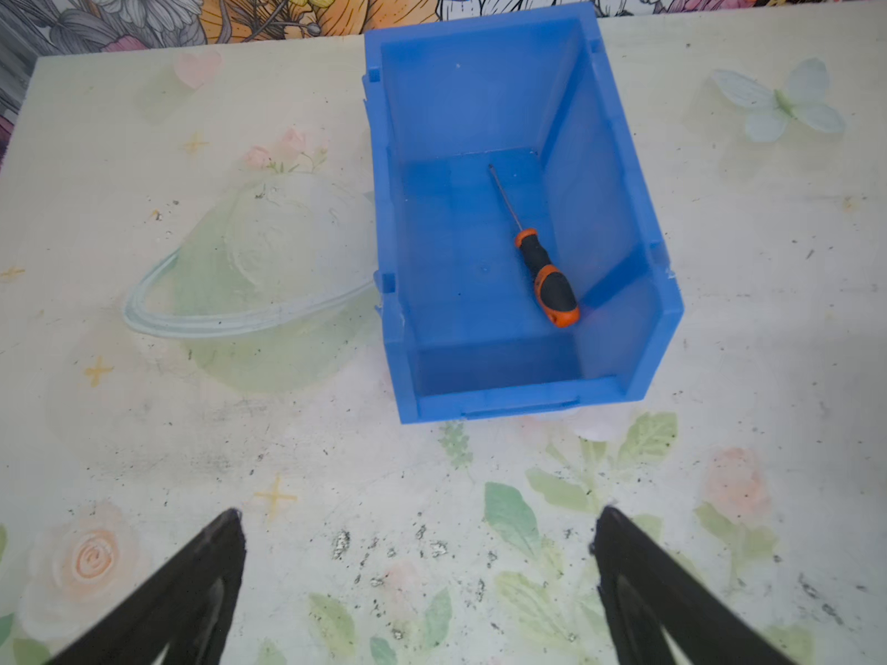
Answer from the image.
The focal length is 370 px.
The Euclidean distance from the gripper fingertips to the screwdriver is 0.230 m.
